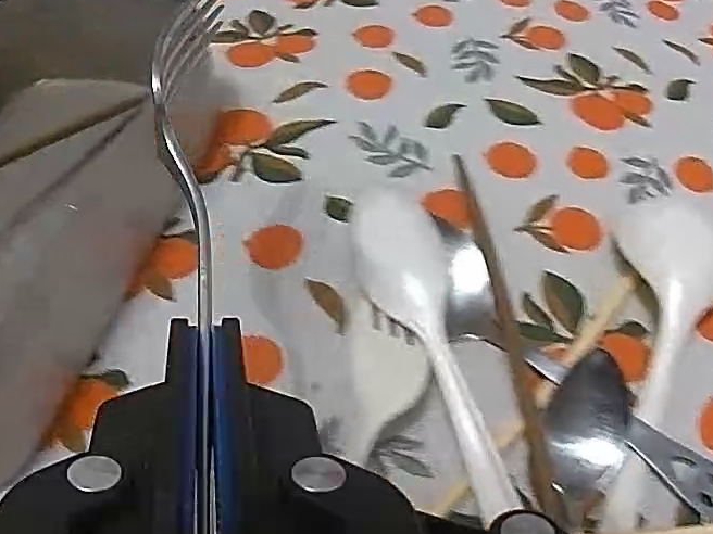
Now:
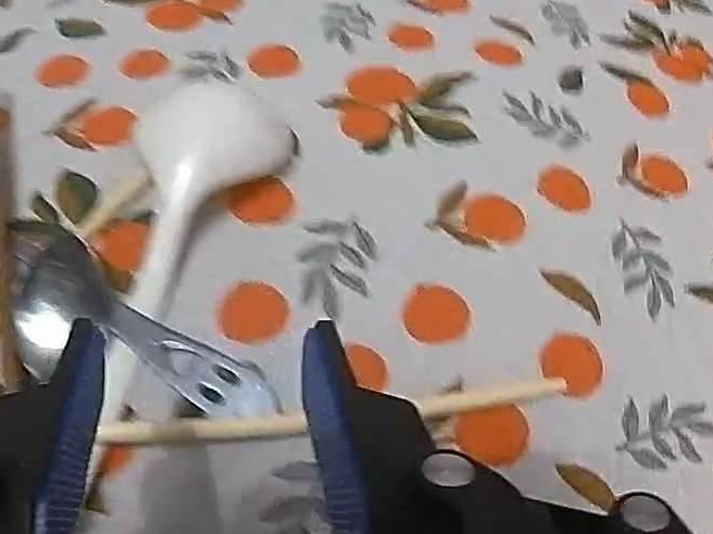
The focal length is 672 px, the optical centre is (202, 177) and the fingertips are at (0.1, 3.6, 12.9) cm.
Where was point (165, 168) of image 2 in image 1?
[661, 287]
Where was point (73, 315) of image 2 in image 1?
[608, 431]
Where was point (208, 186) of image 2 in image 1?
[695, 307]
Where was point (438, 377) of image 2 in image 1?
out of view
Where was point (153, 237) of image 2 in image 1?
[657, 355]
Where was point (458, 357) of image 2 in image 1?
out of view
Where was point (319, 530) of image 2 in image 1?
out of view
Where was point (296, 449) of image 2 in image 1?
out of view
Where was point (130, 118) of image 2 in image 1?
[595, 223]
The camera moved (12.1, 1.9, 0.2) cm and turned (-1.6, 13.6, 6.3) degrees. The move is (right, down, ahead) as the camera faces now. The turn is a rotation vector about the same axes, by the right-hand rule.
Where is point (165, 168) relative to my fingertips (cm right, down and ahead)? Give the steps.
Same point in image 1: (661, 287)
Lens distortion: too large to triangulate
Estimated depth ≈ 21.2 cm
Right of the camera = (x - centre x) * depth / focal length = (165 - 202) * 21.2 / 672 = -1.2 cm
Down from the camera = (y - centre y) * depth / focal length = (168 - 177) * 21.2 / 672 = -0.3 cm
Offset = (right, down, depth) - fingertips = (-1.2, -0.3, 21.2) - (0.1, 3.6, 12.9) = (-1.3, -3.9, 8.3) cm
Between the fingers? no
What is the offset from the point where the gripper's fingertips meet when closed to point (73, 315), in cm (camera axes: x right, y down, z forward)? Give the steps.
Same point in image 1: (608, 431)
Lens distortion: too large to triangulate
Estimated depth ≈ 18.2 cm
Right of the camera ≈ -3.6 cm
Down from the camera ≈ 3.9 cm
Offset = (right, down, depth) - fingertips = (-3.6, 3.9, 18.2) - (0.1, 3.6, 12.9) = (-3.7, 0.3, 5.3) cm
Between the fingers? no
